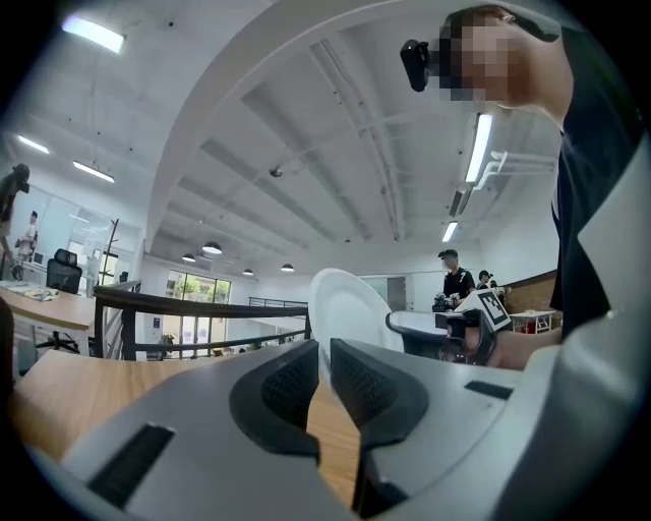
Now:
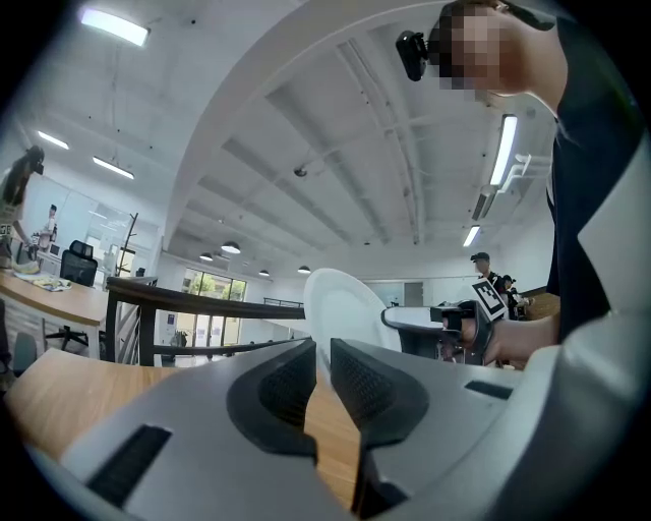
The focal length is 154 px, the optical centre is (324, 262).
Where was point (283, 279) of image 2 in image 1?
[267, 278]
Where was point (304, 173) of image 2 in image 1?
[280, 174]
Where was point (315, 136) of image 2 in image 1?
[292, 136]
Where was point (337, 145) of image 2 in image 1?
[314, 144]
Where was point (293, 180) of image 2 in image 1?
[272, 180]
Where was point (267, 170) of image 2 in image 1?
[245, 170]
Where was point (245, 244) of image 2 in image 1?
[227, 244]
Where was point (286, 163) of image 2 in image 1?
[264, 162]
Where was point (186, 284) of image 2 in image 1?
[170, 286]
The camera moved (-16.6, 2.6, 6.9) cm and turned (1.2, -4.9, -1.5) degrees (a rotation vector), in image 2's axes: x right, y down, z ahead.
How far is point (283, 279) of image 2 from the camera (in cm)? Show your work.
Match in image 1: (267, 278)
Lens distortion: small
Without the rotation = (267, 278) rotated by (-1.2, 4.9, 1.5) degrees = (281, 279)
Shift in x = 281 − 283 = -2 px, too small to triangulate
Estimated depth ≈ 861.8 cm
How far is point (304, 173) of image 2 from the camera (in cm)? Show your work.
Match in image 1: (280, 174)
Lens distortion: too large to triangulate
Estimated depth ≈ 222.0 cm
